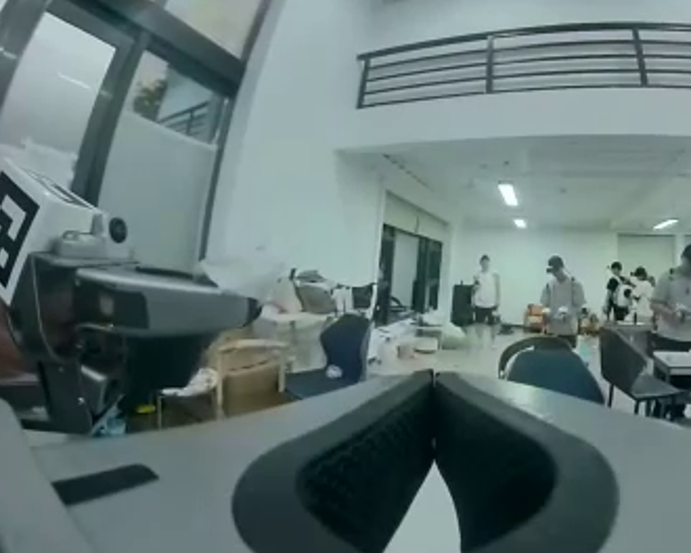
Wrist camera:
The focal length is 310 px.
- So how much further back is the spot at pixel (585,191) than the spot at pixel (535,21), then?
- about 168 cm
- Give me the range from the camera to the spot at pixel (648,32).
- about 170 cm
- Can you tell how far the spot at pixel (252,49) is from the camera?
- about 275 cm
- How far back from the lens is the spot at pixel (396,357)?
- about 454 cm
